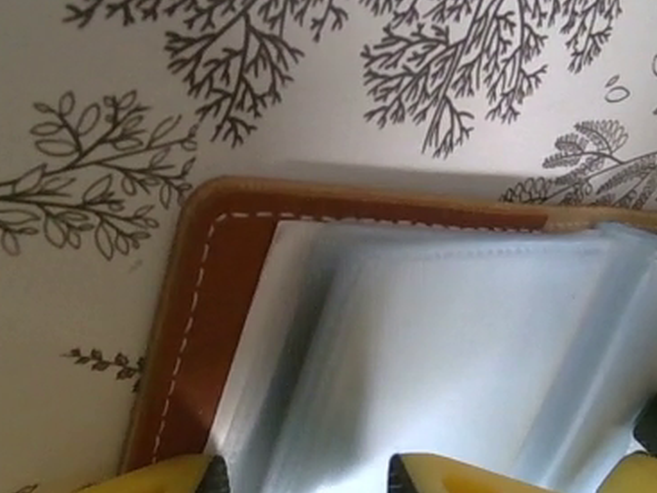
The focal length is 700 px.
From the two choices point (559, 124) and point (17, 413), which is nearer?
point (17, 413)

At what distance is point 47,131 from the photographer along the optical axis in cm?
6.2

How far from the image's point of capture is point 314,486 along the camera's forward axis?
0.105 m

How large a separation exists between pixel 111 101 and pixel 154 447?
45 mm

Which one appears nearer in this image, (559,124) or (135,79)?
(135,79)

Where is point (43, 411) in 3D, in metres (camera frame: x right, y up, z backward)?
(-0.032, -0.018, -0.076)

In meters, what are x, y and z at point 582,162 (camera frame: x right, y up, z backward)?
(0.041, 0.014, -0.115)

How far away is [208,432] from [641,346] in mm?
99

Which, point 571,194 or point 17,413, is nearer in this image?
point 17,413

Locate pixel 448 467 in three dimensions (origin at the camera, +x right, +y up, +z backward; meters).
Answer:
(0.014, -0.026, -0.085)

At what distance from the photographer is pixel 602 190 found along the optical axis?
0.405 feet

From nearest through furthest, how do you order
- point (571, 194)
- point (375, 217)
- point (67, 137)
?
point (67, 137)
point (375, 217)
point (571, 194)

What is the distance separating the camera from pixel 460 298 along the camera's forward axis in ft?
0.340

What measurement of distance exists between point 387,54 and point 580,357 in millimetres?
82

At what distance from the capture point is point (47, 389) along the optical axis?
0.247 ft

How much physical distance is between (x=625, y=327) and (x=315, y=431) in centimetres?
7.1

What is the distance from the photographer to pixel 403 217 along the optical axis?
92 mm

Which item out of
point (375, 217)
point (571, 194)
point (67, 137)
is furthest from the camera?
point (571, 194)

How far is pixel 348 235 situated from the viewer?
88 millimetres

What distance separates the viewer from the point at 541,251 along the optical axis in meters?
0.110

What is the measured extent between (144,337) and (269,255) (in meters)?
0.017

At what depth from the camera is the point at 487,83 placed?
0.093 m

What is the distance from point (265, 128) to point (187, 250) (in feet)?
0.052
